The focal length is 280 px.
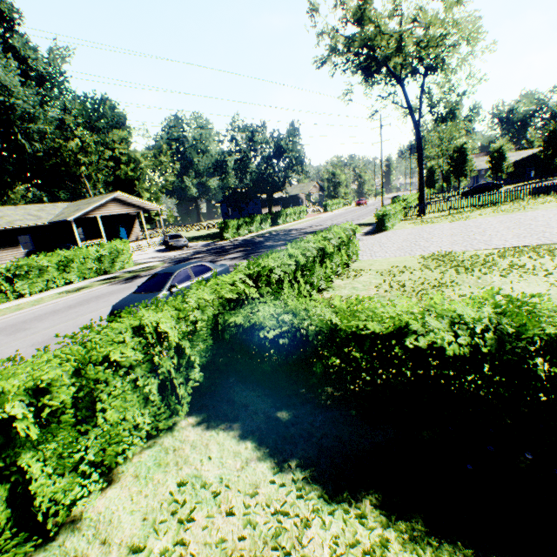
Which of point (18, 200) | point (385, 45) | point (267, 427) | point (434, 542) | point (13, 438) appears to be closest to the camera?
point (434, 542)

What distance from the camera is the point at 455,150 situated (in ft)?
150

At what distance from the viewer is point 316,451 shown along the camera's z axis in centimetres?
408

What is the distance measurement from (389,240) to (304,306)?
15084 millimetres

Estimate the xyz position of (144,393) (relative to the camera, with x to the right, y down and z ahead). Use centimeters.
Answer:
(-210, 181, 438)

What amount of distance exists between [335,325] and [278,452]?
2.08 m

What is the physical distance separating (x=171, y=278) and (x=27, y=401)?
273 inches

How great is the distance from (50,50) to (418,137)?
2523 inches

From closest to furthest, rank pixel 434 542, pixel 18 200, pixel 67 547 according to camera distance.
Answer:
pixel 434 542, pixel 67 547, pixel 18 200

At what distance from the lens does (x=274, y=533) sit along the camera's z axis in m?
3.08

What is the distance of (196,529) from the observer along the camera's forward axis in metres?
3.28

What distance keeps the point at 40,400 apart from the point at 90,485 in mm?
1325

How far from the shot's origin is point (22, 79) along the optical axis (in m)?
39.4

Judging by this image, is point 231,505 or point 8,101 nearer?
point 231,505

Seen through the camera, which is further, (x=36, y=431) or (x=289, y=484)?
(x=289, y=484)

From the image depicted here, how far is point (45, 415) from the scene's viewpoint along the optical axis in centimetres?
311

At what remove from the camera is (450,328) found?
377cm

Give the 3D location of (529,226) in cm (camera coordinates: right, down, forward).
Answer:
(1259, -260, 1396)

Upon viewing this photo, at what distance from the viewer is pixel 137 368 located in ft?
14.0

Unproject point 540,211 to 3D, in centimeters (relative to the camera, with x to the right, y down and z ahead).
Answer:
(1652, -425, 1753)

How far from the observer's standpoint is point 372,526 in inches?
119

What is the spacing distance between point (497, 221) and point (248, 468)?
65.9 feet

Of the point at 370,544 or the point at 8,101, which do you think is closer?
the point at 370,544
